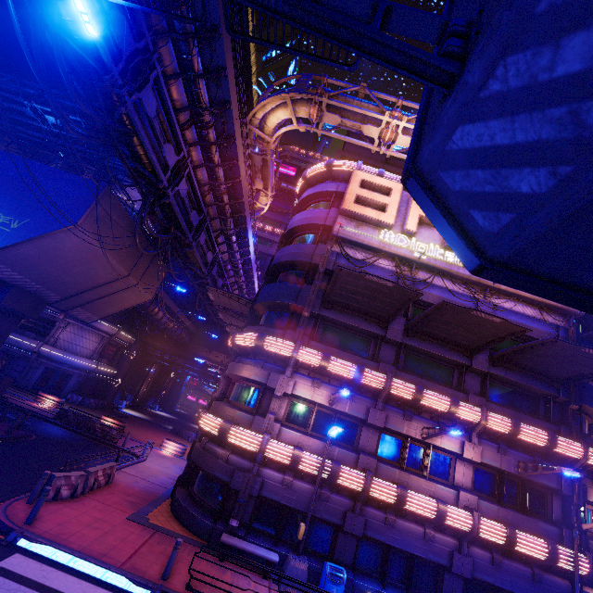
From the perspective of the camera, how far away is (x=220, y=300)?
24.5 metres

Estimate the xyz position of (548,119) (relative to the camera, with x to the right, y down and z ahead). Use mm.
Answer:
(1383, -967, 1624)

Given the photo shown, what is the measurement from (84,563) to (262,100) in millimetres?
24176

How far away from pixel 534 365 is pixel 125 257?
2494 cm

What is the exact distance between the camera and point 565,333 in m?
17.8

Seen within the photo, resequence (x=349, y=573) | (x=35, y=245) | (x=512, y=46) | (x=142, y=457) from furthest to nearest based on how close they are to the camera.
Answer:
(x=142, y=457)
(x=35, y=245)
(x=349, y=573)
(x=512, y=46)

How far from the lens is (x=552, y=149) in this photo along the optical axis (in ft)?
5.45

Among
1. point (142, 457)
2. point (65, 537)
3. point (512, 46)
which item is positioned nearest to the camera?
point (512, 46)

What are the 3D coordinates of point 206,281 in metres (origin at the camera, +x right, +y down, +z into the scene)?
(-7.53, -1.27, 24.70)

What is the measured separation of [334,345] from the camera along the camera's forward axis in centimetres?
1731

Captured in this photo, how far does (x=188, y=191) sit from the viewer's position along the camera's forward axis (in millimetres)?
18062

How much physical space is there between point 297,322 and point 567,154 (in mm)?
15824

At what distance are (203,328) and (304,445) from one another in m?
31.3

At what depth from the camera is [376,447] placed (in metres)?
15.3

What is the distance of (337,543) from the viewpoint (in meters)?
13.5

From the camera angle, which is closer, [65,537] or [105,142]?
[65,537]

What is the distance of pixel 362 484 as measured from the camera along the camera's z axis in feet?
44.0

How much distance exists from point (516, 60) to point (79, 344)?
4156 cm

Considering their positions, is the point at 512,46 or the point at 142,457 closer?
the point at 512,46

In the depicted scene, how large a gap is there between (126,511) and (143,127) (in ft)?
55.0

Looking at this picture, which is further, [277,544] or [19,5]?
[19,5]

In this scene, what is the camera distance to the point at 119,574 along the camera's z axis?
9.01 m

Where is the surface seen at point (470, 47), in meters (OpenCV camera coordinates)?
(1.18, -1.68, 2.01)
